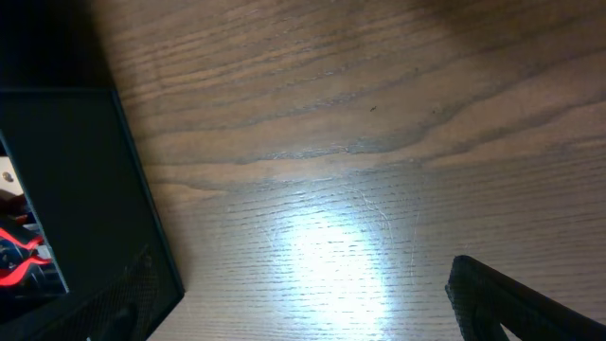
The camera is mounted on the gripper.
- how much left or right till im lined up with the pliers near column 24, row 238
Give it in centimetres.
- Looks like 22.1 centimetres left.
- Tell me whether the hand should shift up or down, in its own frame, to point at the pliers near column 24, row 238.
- You'd move down.
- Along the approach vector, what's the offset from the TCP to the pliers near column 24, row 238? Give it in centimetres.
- Roughly 12.4 centimetres ahead of the tips.
